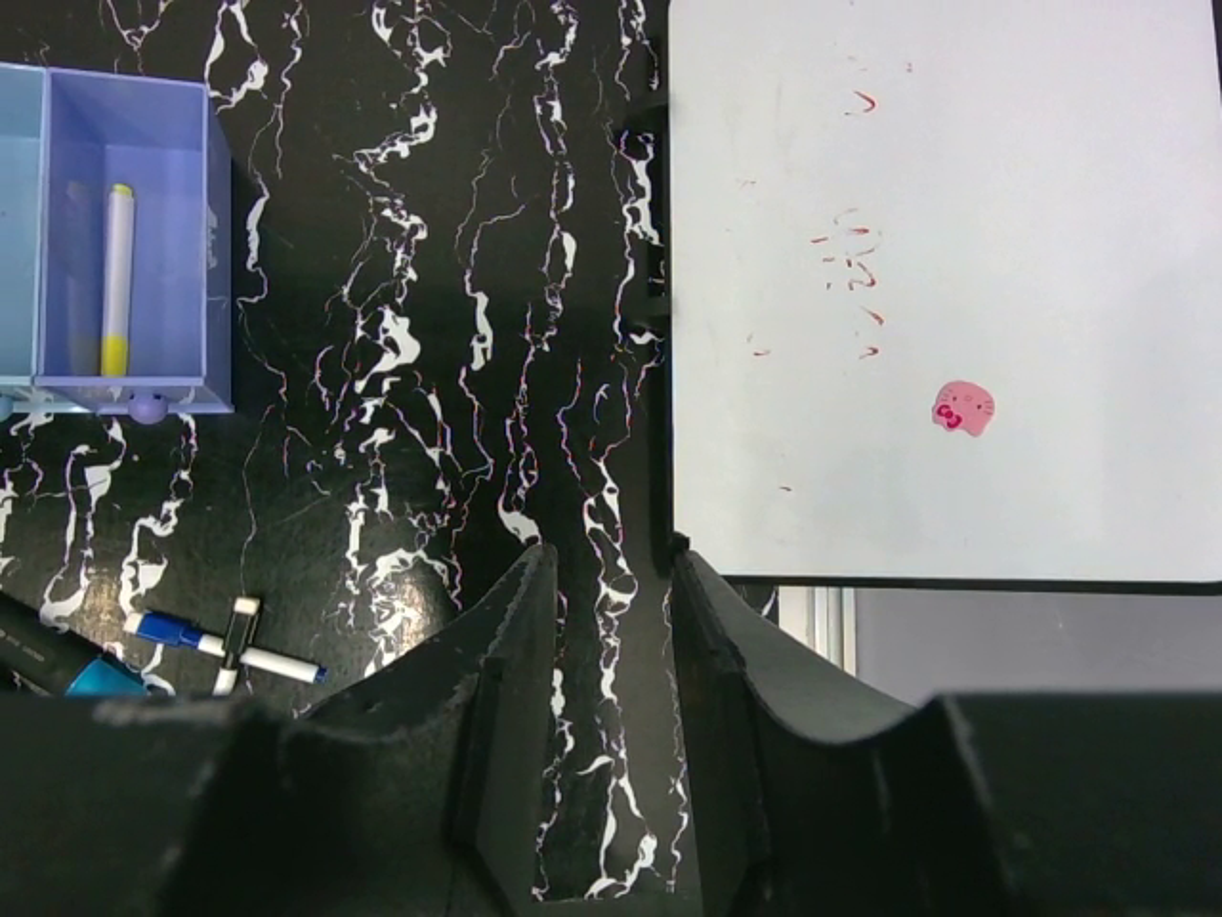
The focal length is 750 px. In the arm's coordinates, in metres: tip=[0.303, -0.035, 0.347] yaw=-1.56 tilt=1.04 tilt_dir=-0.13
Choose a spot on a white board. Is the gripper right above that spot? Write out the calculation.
White board: pixel (1003, 167)
Where the gripper would land: (497, 579)
Error right in the image ~ 0.231 m
Error up in the image ~ 0.198 m
Image right, in the arm's axes = (cos(yaw), sin(yaw)) = (cos(-1.56), sin(-1.56)) = (0.011, -1.000)
Image up, in the arm's axes = (-sin(yaw), cos(yaw)) = (1.000, 0.011)
Move = error right * image right + error up * image up = 0.231 * (0.011, -1.000) + 0.198 * (1.000, 0.011) = (0.201, -0.229) m
Goal = tip + move = (0.303, -0.035) + (0.201, -0.229) = (0.504, -0.264) m
Distance to move = sqrt(0.201**2 + (-0.229)**2) = 0.305 m
Lined up (within 0.02 m)? 0.305 >= 0.02, so no
